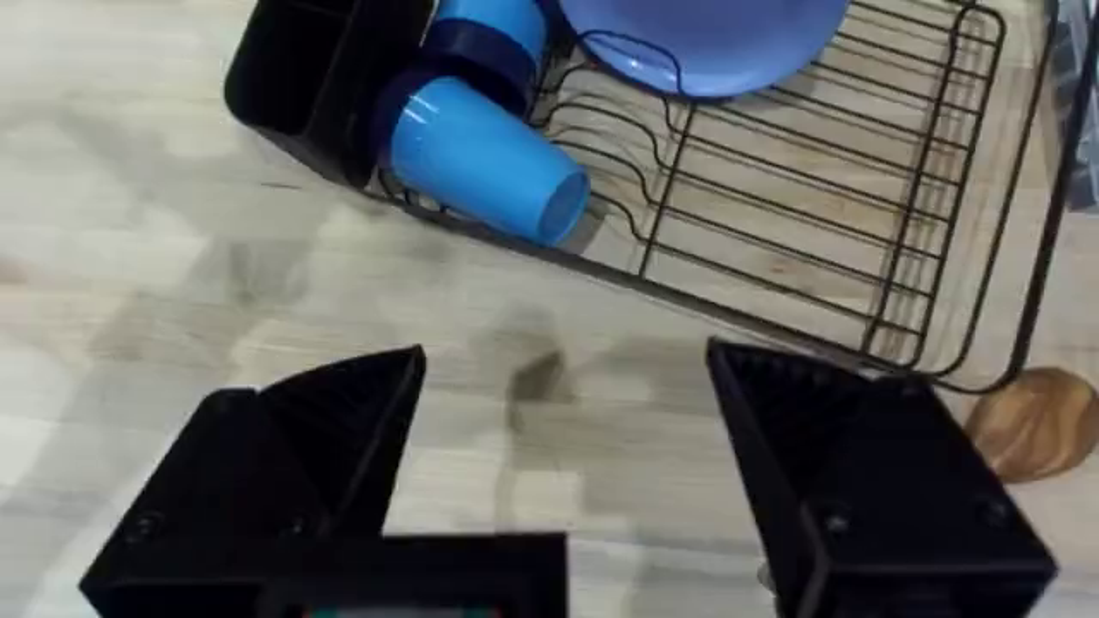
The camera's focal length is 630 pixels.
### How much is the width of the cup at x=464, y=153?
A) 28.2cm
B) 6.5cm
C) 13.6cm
B

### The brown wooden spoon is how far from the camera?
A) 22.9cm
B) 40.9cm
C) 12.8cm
B

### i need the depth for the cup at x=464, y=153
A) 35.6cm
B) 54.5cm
A

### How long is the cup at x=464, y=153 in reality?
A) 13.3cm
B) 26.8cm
A

